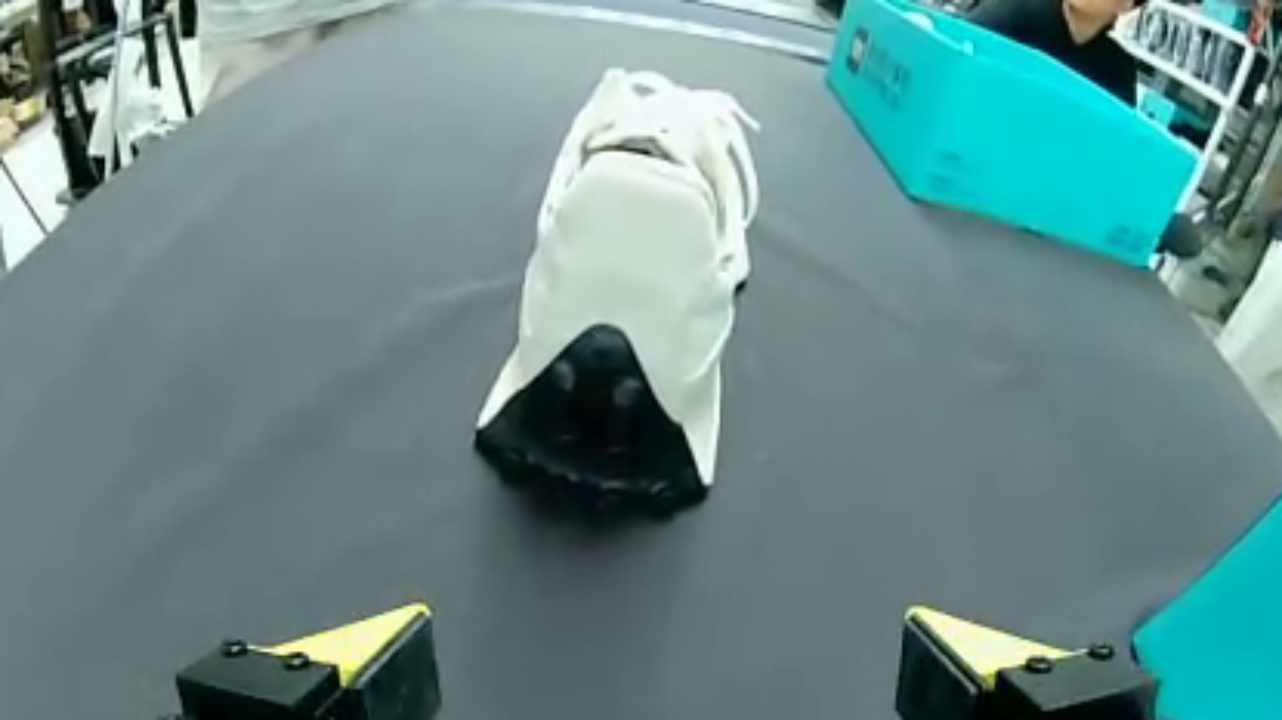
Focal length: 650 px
| the shoe at (600, 412) / the box at (990, 131) distance (centimeters) | 45 |
| the shoe at (600, 412) - width (centimeters) | 7 |
